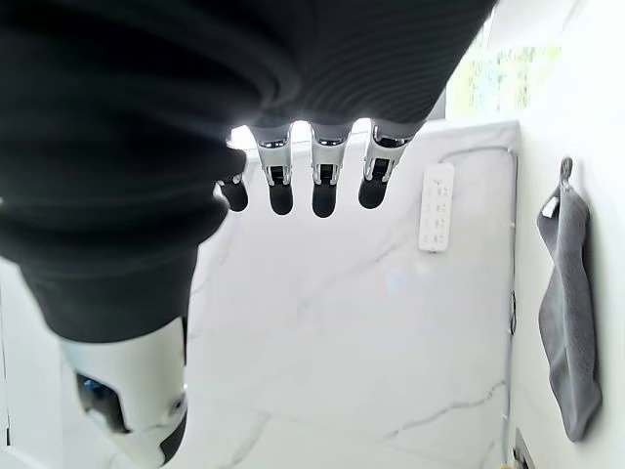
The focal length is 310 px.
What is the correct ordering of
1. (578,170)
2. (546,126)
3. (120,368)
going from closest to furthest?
(120,368)
(578,170)
(546,126)

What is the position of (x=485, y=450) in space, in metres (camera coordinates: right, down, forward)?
(0.465, 0.494, 0.753)

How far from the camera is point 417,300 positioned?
0.80m

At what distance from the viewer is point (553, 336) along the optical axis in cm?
41.7

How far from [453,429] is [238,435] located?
65.9 centimetres

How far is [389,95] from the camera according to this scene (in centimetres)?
7.5

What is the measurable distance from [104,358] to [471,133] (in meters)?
0.87

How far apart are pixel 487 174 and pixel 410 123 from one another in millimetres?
777

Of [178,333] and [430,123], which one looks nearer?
[178,333]

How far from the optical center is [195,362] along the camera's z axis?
107.8cm

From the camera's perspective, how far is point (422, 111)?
0.09 m

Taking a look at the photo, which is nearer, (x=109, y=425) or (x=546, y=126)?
(x=109, y=425)

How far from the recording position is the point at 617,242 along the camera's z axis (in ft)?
0.98

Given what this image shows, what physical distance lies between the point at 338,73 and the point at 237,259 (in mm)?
954

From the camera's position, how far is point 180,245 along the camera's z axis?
0.06m

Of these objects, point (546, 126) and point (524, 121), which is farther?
point (524, 121)

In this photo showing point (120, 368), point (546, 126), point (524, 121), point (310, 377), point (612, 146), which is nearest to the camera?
point (120, 368)

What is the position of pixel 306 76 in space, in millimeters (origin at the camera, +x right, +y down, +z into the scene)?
(2, -38, 66)

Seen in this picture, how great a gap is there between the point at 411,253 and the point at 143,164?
82.3cm

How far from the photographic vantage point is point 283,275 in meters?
0.94

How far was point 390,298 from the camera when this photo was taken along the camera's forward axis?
0.83m

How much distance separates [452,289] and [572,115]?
455 mm

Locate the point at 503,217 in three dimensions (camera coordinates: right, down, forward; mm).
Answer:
(484, -78, 719)
